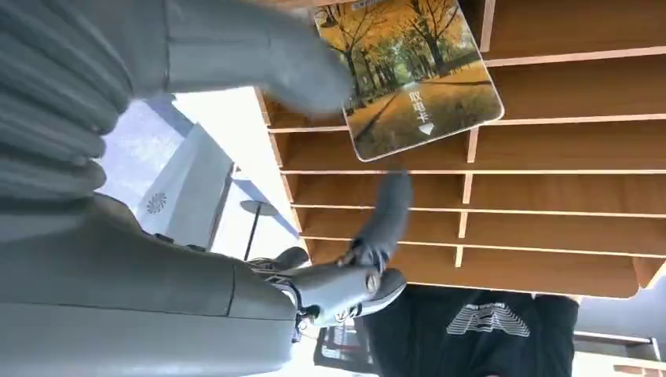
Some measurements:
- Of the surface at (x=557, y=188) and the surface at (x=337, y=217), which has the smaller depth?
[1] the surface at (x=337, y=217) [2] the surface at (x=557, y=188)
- [2]
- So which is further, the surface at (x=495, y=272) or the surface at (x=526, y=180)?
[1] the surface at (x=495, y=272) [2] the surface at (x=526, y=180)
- [1]
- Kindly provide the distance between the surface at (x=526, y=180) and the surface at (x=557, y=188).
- 0.6 in.
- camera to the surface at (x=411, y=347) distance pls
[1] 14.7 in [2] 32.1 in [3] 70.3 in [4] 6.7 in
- [2]
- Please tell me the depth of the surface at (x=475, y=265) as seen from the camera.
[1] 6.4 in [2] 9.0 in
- [2]
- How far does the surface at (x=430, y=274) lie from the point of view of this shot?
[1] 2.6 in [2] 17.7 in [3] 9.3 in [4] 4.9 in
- [3]
